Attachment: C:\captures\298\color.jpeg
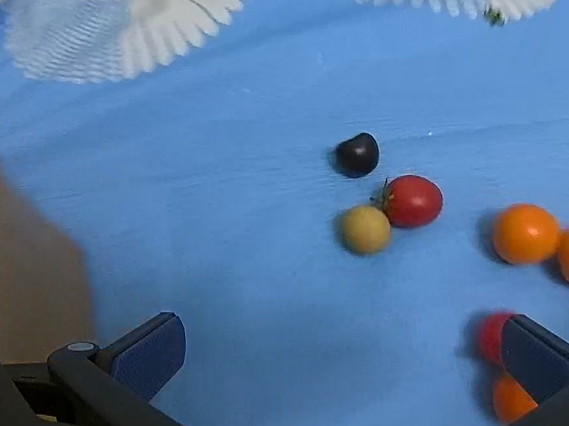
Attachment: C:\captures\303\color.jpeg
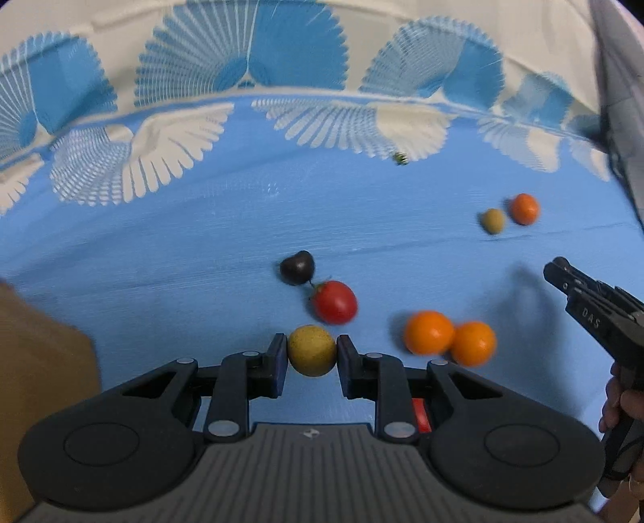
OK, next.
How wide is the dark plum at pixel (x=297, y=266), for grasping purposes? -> 2.8 cm, roughly.
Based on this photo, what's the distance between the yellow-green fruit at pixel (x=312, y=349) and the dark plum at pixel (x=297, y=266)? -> Best guess: 9.4 cm.
